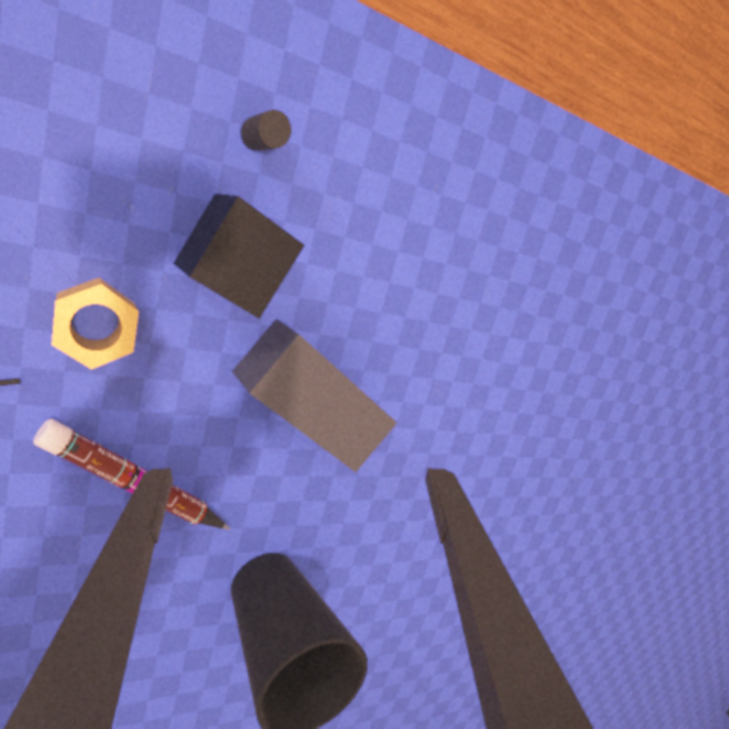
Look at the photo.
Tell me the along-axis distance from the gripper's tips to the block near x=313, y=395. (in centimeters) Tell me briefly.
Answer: The block near x=313, y=395 is 14.1 cm ahead.
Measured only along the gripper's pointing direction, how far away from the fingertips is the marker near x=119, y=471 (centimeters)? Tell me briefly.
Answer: 10.7 cm.
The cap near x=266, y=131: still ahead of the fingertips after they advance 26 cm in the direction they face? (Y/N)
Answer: N.
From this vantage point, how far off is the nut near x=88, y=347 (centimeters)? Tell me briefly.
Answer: 25.5 cm, roughly.
